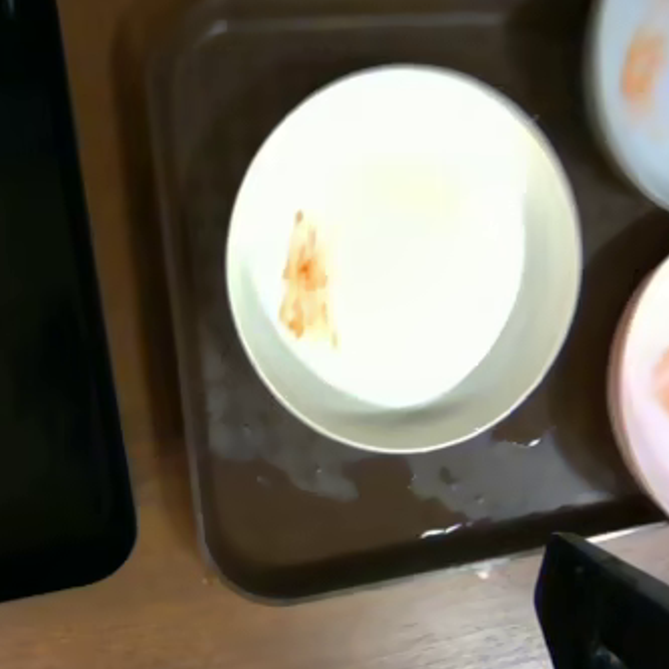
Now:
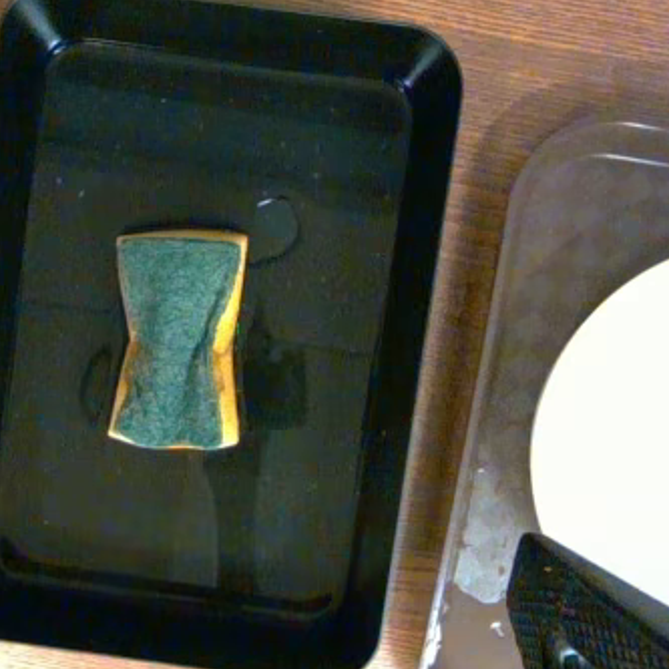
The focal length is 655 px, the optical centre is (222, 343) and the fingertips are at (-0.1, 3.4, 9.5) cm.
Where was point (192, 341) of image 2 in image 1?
out of view
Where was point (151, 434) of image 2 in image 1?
out of view
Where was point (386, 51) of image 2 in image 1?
out of view
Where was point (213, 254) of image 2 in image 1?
out of view
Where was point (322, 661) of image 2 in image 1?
[105, 559]
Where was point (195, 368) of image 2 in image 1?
out of view
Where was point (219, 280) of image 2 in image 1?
out of view
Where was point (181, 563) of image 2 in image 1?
out of view
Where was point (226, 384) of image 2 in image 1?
out of view
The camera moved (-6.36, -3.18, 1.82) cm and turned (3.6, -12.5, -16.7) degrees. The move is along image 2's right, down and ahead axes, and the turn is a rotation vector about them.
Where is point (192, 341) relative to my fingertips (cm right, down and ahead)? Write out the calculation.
Match in image 1: out of view, so can't triangulate
Estimated depth ≈ 27.5 cm
Right of the camera = (x - centre x) × depth / focal length = (192 - 222) × 27.5 / 655 = -1.3 cm
Down from the camera = (y - centre y) × depth / focal length = (341 - 343) × 27.5 / 655 = -0.1 cm
Offset = (right, down, depth) - fingertips = (-1.3, -0.1, 27.5) - (-0.1, 3.4, 9.5) = (-1.2, -3.5, 18.0) cm
If I closed now, would that point be between the fingertips? no
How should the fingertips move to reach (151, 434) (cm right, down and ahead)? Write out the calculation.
Match in image 1: out of view, so can't triangulate
Estimated depth ≈ 27.6 cm
Right of the camera = (x - centre x) × depth / focal length = (151 - 222) × 27.6 / 655 = -3.0 cm
Down from the camera = (y - centre y) × depth / focal length = (434 - 343) × 27.6 / 655 = 3.8 cm
Offset = (right, down, depth) - fingertips = (-3.0, 3.8, 27.6) - (-0.1, 3.4, 9.5) = (-2.9, 0.4, 18.1) cm
If I closed now, would that point be between the fingertips? no
